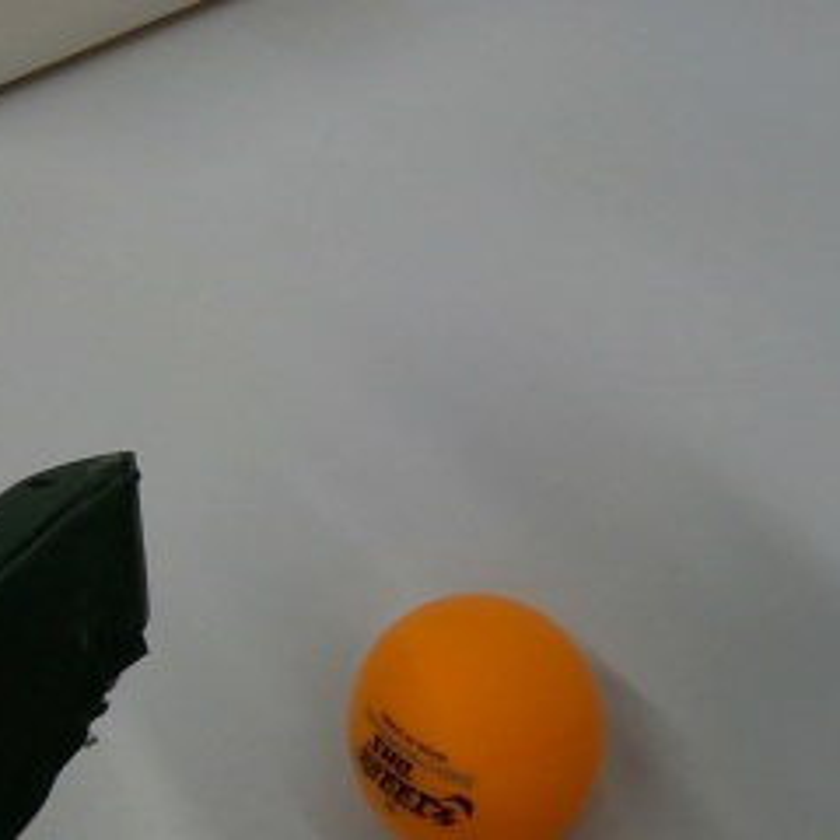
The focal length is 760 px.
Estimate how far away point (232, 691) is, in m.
0.14
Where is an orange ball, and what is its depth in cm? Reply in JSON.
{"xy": [477, 705], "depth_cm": 10.6}
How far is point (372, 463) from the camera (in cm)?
17.5
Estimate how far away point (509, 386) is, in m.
0.19
